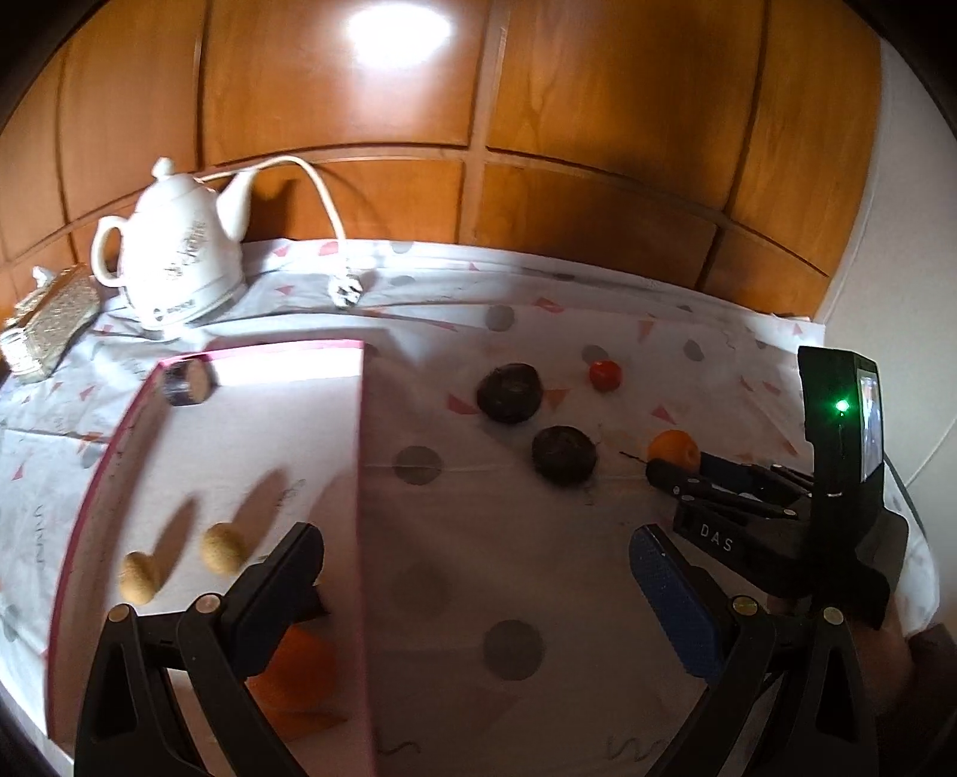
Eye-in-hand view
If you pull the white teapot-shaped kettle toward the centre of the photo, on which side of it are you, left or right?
right

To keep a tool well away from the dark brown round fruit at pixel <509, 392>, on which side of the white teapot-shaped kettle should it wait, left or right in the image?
left

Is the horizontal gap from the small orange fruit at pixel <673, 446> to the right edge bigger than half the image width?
no

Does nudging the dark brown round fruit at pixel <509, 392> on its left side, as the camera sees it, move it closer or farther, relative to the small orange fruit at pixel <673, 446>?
closer

